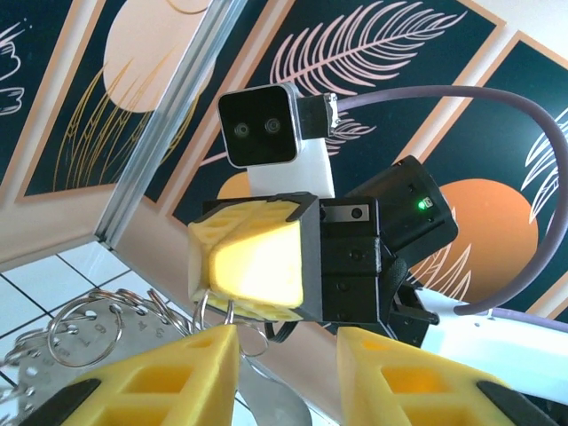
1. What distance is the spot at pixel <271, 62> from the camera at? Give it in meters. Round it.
I'd say 0.65 meters.
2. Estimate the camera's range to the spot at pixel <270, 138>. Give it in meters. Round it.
I'd say 0.19 meters.
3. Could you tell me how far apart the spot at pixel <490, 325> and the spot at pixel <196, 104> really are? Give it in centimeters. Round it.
Estimated: 62 centimeters.
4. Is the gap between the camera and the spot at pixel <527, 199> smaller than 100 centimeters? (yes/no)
yes
